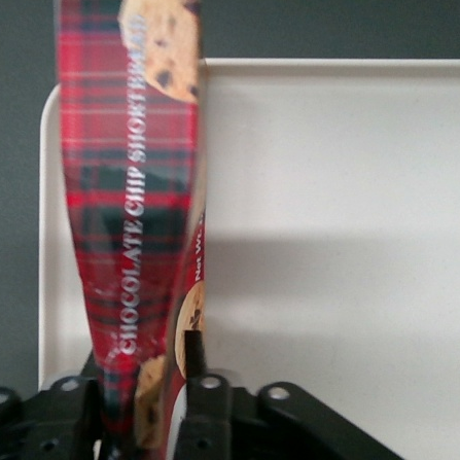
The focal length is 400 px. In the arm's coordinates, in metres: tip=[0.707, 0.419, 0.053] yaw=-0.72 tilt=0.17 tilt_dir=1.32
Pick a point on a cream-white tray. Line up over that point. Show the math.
Cream-white tray: at (339, 224)
Where the gripper would land: (147, 346)
Offset right in the image ≈ 0.085 m
Offset up in the image ≈ 0.048 m
Image right, in the arm's axes = (cos(yaw), sin(yaw)) = (cos(-0.72), sin(-0.72)) = (0.752, -0.659)
Image up, in the arm's axes = (-sin(yaw), cos(yaw)) = (0.659, 0.752)
Move = offset right × image right + offset up × image up = 0.085 × (0.752, -0.659) + 0.048 × (0.659, 0.752) = (0.096, -0.020) m
New position = tip + move = (0.707, 0.419) + (0.096, -0.020) = (0.803, 0.399) m
Distance to move = √(0.096² + (-0.020)²) = 0.098 m
Lined up to begin with (within 0.02 m)? 0.098 ≥ 0.02, so no
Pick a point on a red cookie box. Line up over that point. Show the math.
Red cookie box: at (134, 193)
Where the gripper would land: (147, 346)
Offset right in the image ≈ 0.010 m (measured parallel to the ground, though from here the point appears left of the landing spot)
Offset up in the image ≈ 0.058 m
Image right, in the arm's axes = (cos(yaw), sin(yaw)) = (cos(-0.72), sin(-0.72)) = (0.752, -0.659)
Image up, in the arm's axes = (-sin(yaw), cos(yaw)) = (0.659, 0.752)
Move = offset right × image right + offset up × image up = 0.010 × (0.752, -0.659) + 0.058 × (0.659, 0.752) = (0.046, 0.037) m
New position = tip + move = (0.707, 0.419) + (0.046, 0.037) = (0.753, 0.456) m
Distance to move = √(0.046² + 0.037²) = 0.059 m
Lined up to begin with (within 0.02 m)? 0.059 ≥ 0.02, so no
